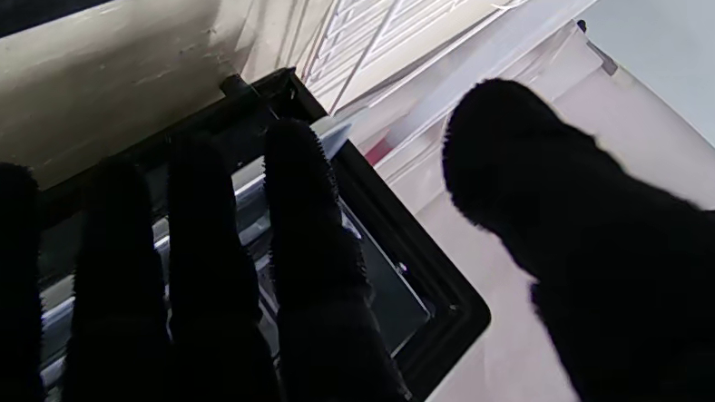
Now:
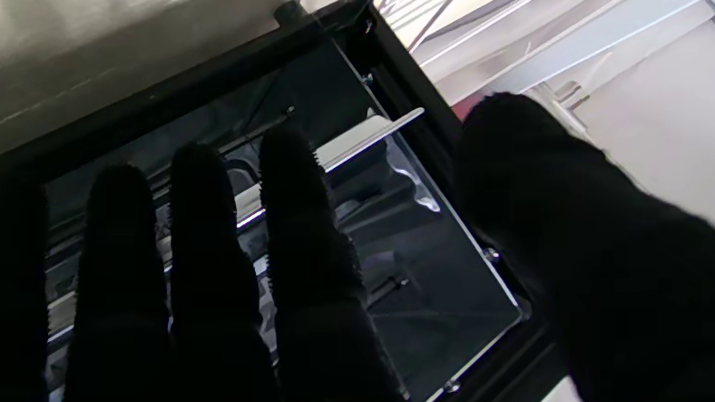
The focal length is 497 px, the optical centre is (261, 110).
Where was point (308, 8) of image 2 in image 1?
[247, 80]
